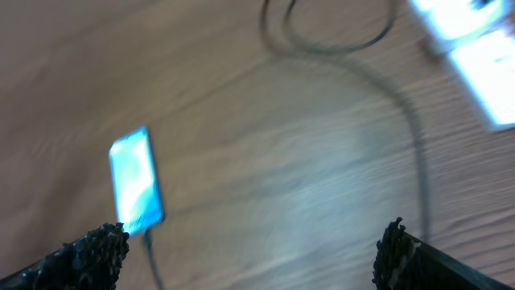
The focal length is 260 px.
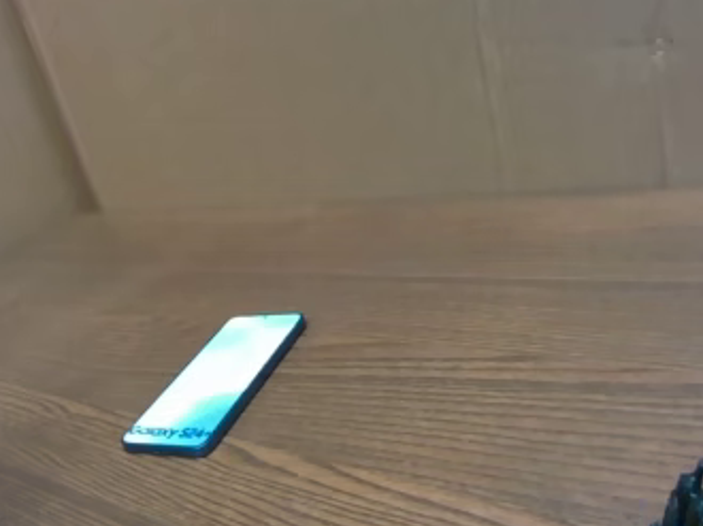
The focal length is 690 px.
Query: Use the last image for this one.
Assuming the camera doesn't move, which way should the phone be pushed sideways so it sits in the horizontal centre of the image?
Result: right
